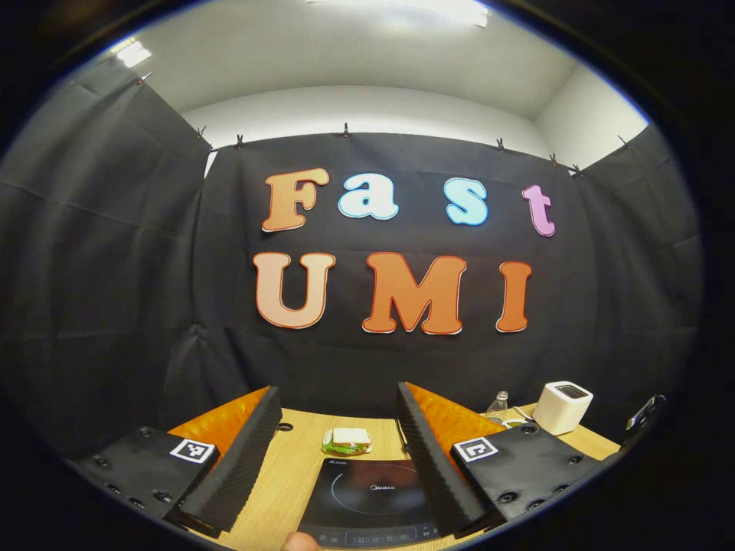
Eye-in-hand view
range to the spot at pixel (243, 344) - 899 mm
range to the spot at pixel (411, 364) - 889 mm
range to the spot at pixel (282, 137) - 1092 mm
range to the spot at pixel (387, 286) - 928 mm
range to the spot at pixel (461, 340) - 899 mm
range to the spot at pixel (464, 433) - 82 mm
